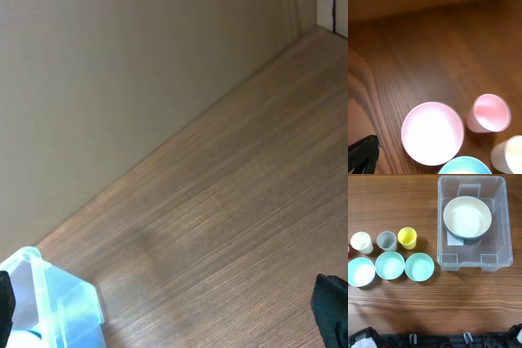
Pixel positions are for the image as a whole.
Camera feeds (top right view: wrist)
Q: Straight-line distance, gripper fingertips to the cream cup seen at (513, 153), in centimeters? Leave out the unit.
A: 24.0
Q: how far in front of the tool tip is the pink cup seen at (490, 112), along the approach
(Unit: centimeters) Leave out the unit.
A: 23.1
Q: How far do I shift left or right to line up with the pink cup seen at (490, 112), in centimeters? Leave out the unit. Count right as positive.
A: +8.1
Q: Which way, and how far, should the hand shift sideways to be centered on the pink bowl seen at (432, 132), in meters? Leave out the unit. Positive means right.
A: -0.050
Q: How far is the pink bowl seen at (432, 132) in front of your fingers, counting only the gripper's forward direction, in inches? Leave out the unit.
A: 7.6
